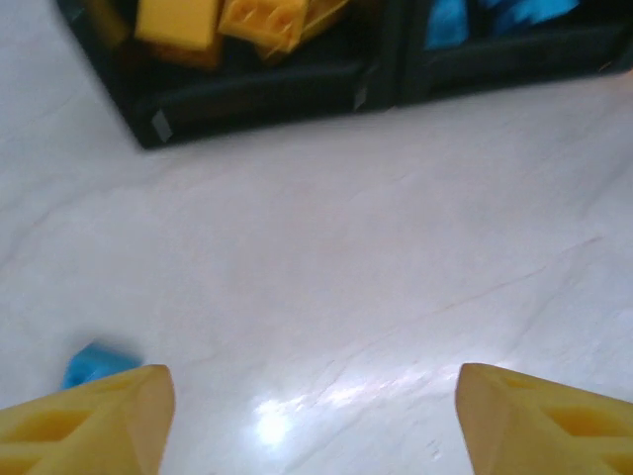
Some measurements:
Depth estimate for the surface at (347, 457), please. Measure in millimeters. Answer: 233 millimeters
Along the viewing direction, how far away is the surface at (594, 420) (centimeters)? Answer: 7 centimeters
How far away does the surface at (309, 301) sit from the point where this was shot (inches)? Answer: 9 inches
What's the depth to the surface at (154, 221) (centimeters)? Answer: 21 centimeters
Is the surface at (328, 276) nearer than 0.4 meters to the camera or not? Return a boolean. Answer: True
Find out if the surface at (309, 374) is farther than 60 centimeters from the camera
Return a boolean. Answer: False
